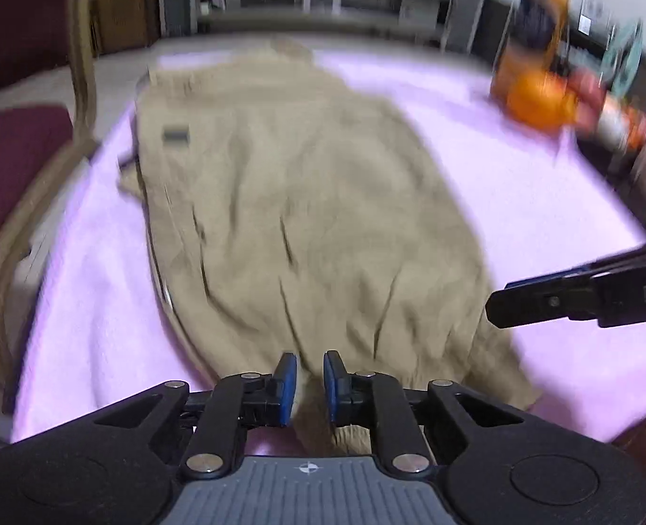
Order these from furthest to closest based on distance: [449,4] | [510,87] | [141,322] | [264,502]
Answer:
[449,4] → [510,87] → [141,322] → [264,502]

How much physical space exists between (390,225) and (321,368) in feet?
0.392

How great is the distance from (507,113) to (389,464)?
599 mm

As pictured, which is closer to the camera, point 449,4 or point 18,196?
point 18,196

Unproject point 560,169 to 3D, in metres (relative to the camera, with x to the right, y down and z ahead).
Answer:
(0.332, -0.133, 0.400)

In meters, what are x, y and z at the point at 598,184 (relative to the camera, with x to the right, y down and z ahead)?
(0.419, -0.123, 0.404)

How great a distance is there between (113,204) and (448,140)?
0.365 m

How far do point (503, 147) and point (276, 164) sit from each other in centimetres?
30.7

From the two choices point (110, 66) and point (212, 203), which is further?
point (110, 66)

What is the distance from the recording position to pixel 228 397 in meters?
0.087

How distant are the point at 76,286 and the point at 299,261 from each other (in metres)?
0.159

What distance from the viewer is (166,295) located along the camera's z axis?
0.198m

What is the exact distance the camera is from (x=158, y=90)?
0.380 m

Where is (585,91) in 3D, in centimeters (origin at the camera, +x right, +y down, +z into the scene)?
(48.5, -31.9, 45.6)

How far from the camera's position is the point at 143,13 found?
4.992 feet

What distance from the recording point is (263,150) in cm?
30.6

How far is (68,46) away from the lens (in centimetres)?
29.3

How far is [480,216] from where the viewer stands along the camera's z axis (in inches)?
11.80

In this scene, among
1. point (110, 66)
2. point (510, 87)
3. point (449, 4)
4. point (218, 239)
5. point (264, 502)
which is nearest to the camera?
point (264, 502)

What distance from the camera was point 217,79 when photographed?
0.413m

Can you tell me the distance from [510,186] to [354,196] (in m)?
0.197

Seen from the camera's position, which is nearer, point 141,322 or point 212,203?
point 141,322

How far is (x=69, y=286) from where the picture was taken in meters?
0.202
